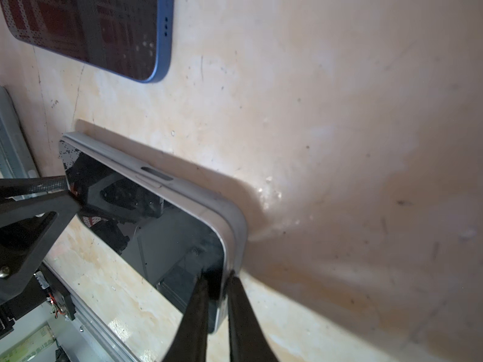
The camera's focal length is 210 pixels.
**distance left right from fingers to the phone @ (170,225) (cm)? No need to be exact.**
left by 2

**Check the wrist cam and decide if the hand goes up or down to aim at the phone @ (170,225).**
up

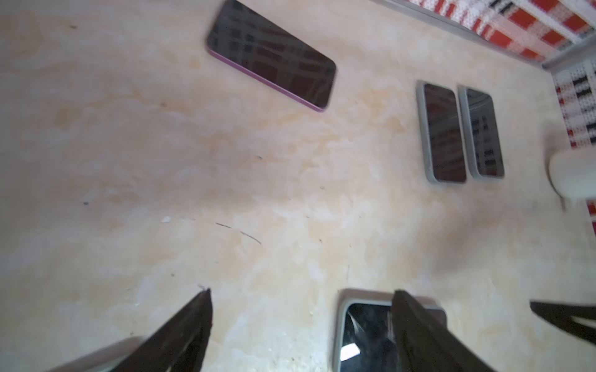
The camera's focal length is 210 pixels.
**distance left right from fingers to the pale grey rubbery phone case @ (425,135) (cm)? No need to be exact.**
right by 18

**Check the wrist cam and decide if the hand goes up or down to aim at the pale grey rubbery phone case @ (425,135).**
up

